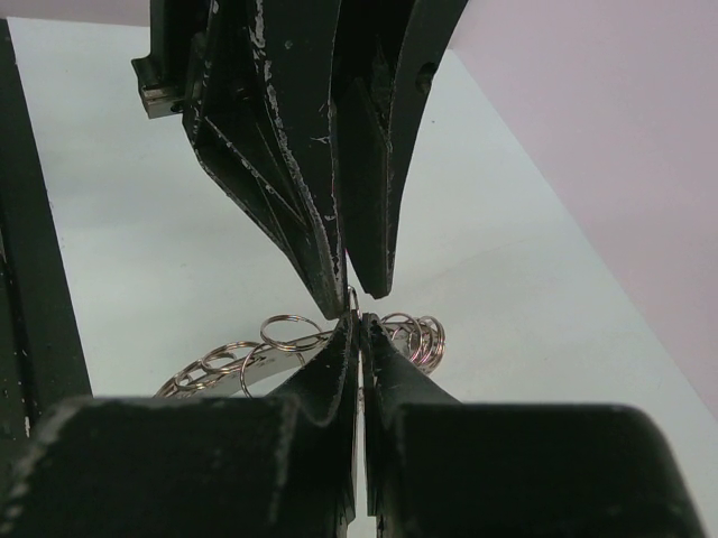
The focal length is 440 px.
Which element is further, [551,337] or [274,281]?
[551,337]

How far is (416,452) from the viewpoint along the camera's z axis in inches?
1.29

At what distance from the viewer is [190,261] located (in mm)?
426

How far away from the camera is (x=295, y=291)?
1.488ft

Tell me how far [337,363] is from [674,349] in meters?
0.698

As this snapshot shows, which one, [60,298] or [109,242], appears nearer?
[60,298]

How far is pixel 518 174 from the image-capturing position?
71.5 cm

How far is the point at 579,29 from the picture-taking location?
0.637m

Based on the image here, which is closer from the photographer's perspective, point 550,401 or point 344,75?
point 344,75

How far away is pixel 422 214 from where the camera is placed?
58.5 cm

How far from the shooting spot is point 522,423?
0.033m

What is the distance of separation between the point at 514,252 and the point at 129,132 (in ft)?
1.652

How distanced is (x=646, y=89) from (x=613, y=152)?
90 millimetres

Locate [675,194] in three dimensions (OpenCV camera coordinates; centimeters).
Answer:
(41.7, -10.4, 58.0)

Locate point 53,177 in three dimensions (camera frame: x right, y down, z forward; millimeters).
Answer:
(-298, -91, 416)

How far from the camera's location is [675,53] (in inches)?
21.57

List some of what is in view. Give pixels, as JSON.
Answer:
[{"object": "keyring", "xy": [281, 345]}]

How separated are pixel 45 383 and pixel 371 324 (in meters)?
0.330
